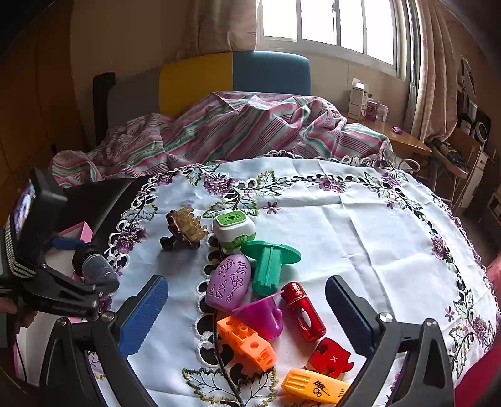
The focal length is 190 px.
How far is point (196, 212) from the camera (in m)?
0.325
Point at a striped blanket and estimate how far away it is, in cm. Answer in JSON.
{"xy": [235, 128], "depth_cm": 55.0}
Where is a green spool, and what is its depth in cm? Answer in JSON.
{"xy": [269, 266], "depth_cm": 21.1}
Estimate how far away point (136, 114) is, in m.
0.790
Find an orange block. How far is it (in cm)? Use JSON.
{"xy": [247, 341], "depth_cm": 14.5}
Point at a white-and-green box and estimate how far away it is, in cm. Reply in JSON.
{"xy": [233, 229], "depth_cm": 23.9}
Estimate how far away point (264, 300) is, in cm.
17.4
